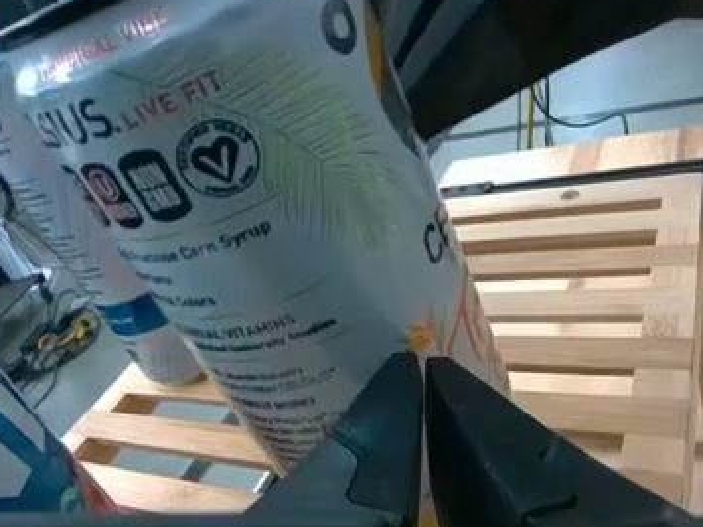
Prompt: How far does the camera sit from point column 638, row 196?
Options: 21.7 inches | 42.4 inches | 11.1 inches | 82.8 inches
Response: 11.1 inches

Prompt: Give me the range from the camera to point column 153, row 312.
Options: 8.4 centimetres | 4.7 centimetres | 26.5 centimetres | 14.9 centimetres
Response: 26.5 centimetres

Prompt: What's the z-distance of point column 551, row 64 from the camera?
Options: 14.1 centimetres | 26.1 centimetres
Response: 14.1 centimetres

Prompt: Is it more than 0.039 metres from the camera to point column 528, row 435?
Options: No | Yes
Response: Yes

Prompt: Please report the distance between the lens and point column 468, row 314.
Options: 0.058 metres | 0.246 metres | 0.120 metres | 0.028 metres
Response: 0.120 metres

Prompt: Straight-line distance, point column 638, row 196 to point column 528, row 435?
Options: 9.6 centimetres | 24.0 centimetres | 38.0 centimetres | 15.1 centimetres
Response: 24.0 centimetres

